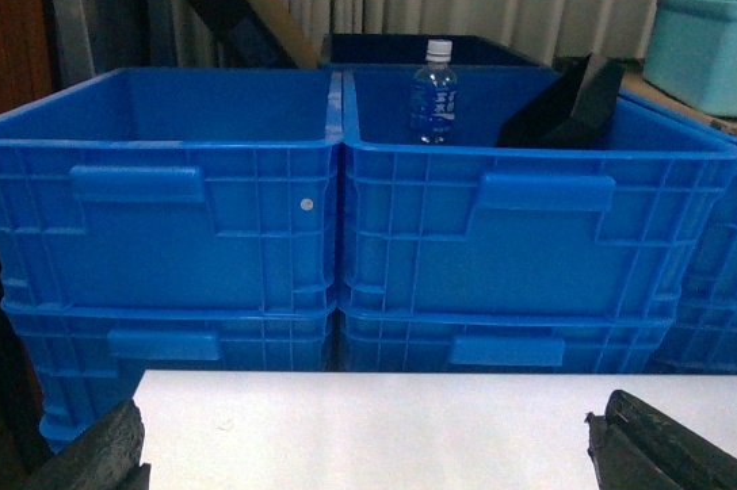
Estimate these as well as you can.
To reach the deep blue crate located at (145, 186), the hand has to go left.
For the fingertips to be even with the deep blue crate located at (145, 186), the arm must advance 33.2 centimetres.
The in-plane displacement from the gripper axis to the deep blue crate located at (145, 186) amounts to 14.4 centimetres to the left and 7.1 centimetres down.
